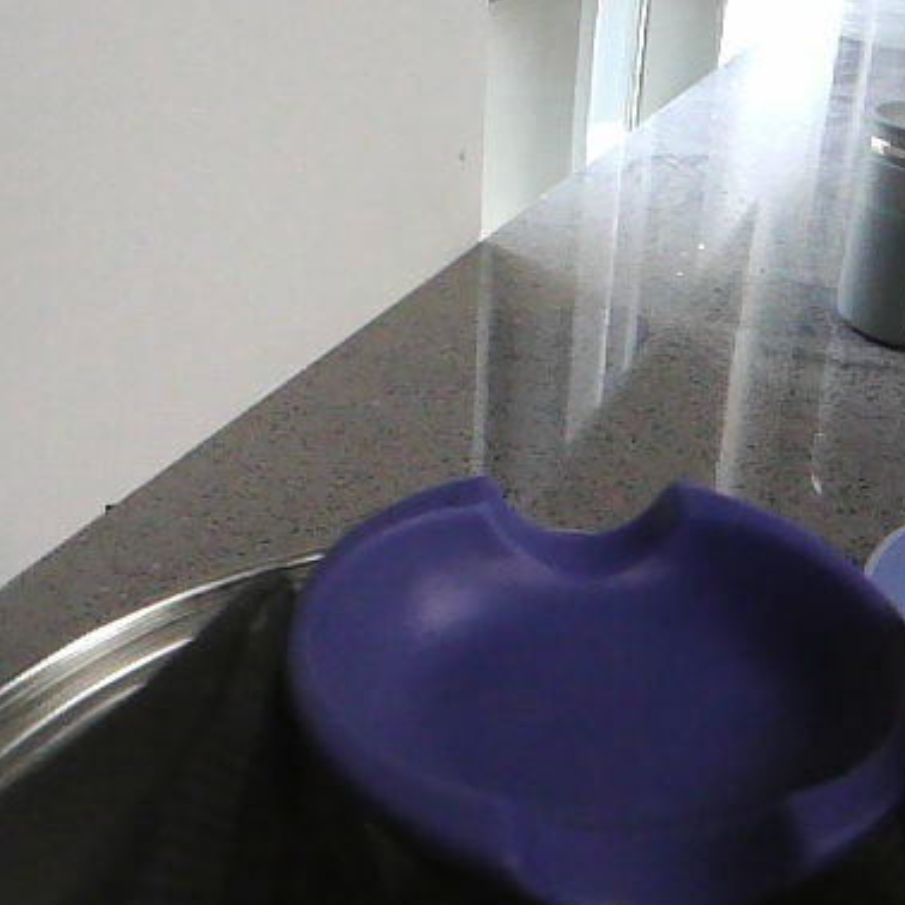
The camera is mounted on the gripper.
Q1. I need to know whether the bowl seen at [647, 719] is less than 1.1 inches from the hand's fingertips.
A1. yes

